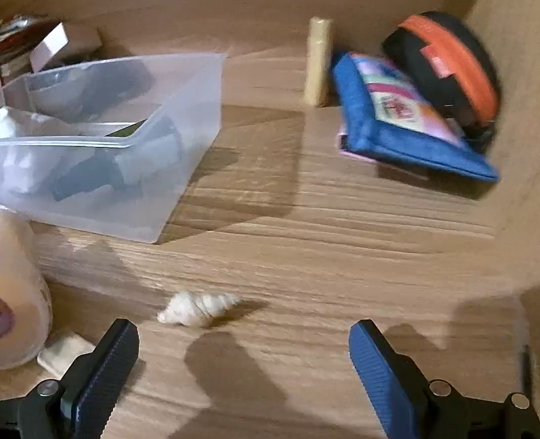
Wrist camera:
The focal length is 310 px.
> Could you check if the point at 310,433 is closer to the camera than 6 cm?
No
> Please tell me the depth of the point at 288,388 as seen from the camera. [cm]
12 cm
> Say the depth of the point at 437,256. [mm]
182 mm
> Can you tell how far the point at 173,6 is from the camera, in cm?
30 cm
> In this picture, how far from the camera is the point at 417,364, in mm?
129 mm
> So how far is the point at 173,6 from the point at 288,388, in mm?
402 mm
